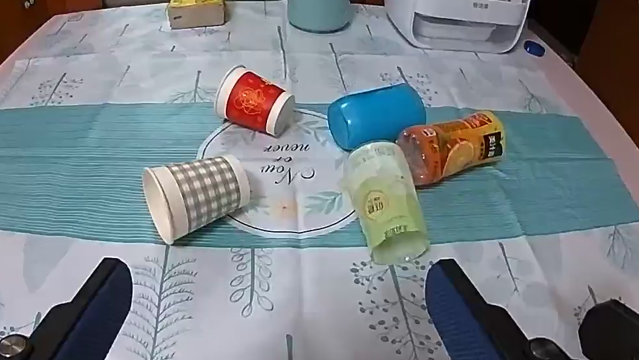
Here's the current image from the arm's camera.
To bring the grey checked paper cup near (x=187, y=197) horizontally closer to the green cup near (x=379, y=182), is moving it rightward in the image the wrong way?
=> No
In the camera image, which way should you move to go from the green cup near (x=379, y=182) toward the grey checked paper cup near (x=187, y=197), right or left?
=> Left
